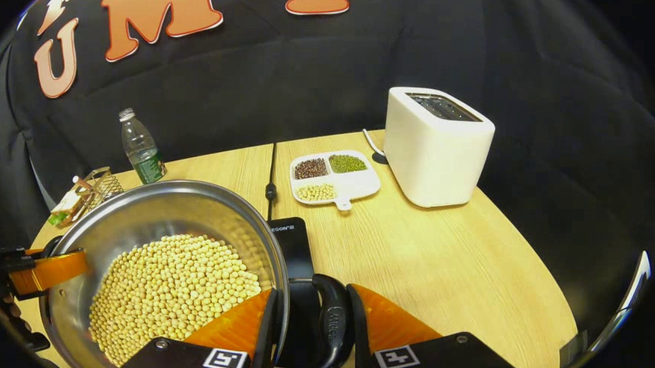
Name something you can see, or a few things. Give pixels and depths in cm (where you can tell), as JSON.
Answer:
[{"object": "cable", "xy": [271, 187]}, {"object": "pot", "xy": [164, 209], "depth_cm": 22.5}, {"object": "white toaster", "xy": [436, 144], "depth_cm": 30.1}, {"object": "cooktop", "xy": [293, 247], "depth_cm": 28.1}]

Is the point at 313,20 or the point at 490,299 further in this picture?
the point at 313,20

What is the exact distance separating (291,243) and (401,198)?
22.1 centimetres

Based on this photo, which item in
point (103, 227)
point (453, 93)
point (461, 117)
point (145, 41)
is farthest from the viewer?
point (453, 93)

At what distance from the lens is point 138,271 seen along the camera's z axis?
7.44 inches

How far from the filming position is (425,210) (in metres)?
0.385

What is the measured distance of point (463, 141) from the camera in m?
0.290

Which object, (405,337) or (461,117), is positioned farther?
(461,117)

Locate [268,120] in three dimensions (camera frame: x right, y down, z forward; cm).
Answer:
(-16.5, -20.5, 64.4)

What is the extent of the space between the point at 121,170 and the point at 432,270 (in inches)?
36.92

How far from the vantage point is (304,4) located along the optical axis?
1.475 feet

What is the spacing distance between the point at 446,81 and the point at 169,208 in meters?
0.798

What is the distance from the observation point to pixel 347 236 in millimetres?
353

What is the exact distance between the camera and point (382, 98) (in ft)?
2.153

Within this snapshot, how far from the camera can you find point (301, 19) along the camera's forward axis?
1.562ft

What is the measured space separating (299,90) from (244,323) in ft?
2.067

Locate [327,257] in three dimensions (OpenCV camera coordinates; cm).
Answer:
(0.1, 11.6, 32.3)

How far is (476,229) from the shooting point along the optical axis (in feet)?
1.099
